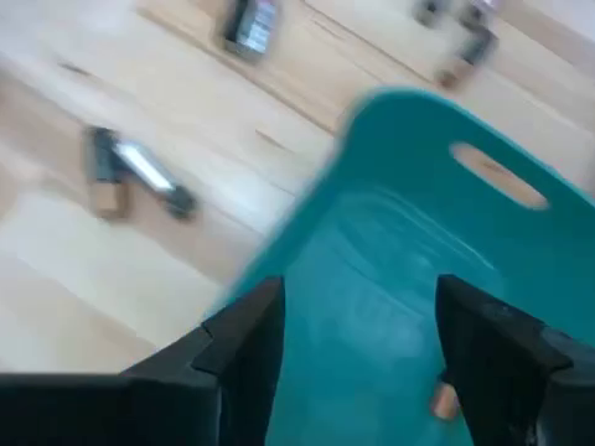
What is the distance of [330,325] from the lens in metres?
0.214

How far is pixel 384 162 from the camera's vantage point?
0.216 metres

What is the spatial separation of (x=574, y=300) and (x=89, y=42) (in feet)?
0.977

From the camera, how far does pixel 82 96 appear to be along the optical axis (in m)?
0.240

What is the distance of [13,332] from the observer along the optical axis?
0.207m

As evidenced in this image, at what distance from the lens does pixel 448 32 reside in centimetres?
26.9

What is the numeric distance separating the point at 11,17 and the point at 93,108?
0.078 m

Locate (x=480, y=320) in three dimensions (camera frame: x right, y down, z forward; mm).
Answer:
(36, 19, 77)

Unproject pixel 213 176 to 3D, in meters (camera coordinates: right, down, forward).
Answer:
(-0.047, -0.027, 0.233)

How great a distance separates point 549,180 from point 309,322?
134mm

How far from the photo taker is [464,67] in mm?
259

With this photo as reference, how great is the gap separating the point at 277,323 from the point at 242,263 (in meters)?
0.131

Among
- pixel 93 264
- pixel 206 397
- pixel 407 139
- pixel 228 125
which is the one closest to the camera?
pixel 206 397

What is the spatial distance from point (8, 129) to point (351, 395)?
0.238 m

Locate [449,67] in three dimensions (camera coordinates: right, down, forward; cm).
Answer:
(10.1, -10.4, 26.1)

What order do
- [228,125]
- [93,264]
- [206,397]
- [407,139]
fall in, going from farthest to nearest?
[228,125] > [93,264] > [407,139] > [206,397]

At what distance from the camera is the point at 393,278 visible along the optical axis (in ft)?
0.730

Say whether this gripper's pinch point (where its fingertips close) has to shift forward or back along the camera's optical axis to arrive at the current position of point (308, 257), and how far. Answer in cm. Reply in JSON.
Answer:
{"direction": "forward", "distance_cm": 11.4}

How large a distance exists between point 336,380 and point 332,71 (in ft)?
0.610

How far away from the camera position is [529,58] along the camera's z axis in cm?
26.9

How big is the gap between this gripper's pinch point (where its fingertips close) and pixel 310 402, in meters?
0.120

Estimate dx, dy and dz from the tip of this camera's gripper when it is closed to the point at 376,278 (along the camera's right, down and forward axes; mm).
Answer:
(27, 12, 114)

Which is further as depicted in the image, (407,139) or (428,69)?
(428,69)

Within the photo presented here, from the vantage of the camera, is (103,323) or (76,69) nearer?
(103,323)

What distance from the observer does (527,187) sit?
9.65 inches

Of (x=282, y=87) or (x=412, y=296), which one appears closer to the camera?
(x=412, y=296)

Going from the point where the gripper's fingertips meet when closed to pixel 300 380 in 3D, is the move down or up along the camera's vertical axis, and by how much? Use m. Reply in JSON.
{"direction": "down", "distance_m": 0.062}
